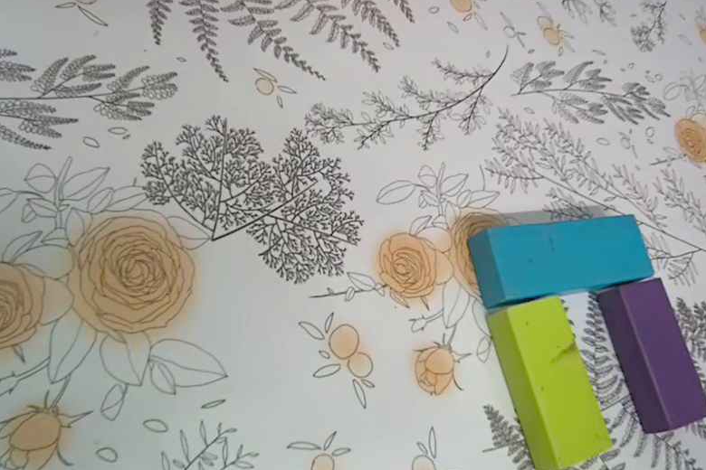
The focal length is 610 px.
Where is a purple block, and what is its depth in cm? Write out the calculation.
Pixel: (636, 309)
Endpoints: (621, 365), (685, 343)
Span in the image = √((685 − 621)² + (365 − 343)²) = 68 px
Real span ≈ 3.1 cm
Depth = focal length × real span ÷ span in the image = 610 × 3.1 ÷ 68 = 27.8 cm
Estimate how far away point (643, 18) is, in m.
0.37
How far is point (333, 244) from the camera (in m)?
0.24
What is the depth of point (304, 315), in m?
0.22
